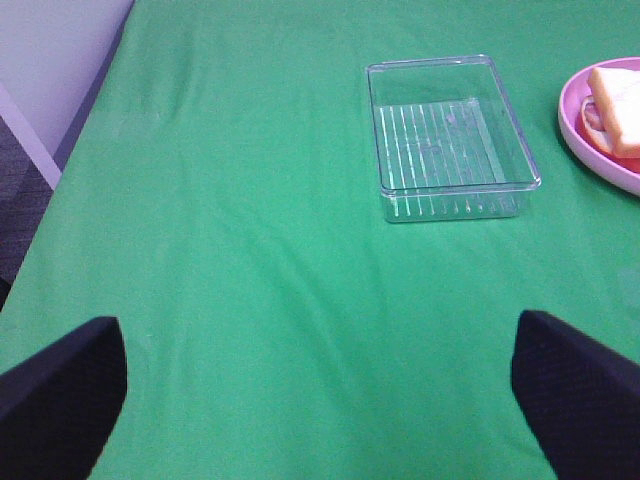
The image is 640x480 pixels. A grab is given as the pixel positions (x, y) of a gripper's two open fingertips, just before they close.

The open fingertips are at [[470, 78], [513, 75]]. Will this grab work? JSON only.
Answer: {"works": false, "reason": "finger_hits_object"}

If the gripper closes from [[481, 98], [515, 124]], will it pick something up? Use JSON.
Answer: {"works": false, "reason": "finger_hits_object"}

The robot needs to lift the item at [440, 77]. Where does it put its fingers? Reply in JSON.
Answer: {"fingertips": [[470, 120], [528, 113]]}

